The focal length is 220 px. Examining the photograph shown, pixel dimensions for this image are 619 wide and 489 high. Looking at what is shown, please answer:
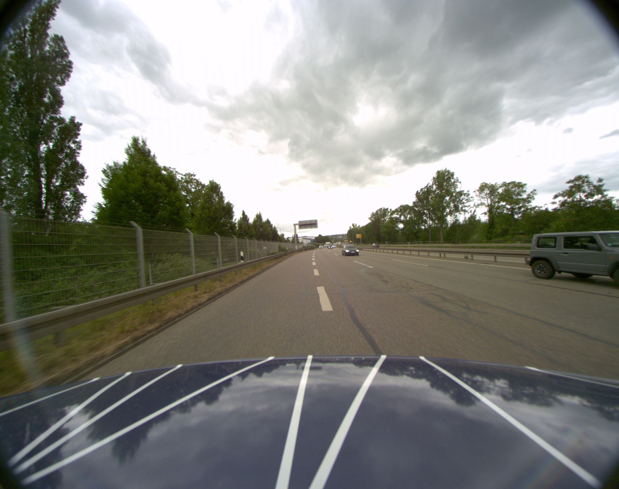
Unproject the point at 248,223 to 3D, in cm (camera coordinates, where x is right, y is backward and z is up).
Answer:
(-736, -2575, 276)

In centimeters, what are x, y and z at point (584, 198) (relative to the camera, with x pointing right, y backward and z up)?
(3537, -2812, 627)

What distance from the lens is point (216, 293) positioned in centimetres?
745

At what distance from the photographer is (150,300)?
4779mm

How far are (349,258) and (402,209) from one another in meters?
65.4

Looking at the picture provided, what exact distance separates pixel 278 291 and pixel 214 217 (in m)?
11.3

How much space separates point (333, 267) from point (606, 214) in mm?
39718

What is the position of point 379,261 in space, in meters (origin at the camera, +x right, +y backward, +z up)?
(5.84, -18.44, -1.19)

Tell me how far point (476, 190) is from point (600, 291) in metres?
47.0

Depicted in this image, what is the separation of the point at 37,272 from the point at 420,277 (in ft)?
70.9

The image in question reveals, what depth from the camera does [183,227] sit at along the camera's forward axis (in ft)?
34.1

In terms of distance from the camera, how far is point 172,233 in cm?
995

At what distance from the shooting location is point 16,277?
12.5 meters

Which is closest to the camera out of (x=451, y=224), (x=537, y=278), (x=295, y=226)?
(x=537, y=278)

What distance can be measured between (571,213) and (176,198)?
4606 centimetres

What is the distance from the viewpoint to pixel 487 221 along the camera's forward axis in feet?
139

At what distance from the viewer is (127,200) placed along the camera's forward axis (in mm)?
8376

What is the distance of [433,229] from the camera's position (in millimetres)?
72728

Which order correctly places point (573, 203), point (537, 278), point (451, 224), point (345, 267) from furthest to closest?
point (451, 224) > point (573, 203) > point (345, 267) > point (537, 278)

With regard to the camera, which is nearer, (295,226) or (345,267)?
(345,267)

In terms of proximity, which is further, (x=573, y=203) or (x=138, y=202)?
(x=573, y=203)

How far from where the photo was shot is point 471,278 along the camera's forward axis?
9.00 meters

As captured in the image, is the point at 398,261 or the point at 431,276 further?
the point at 398,261
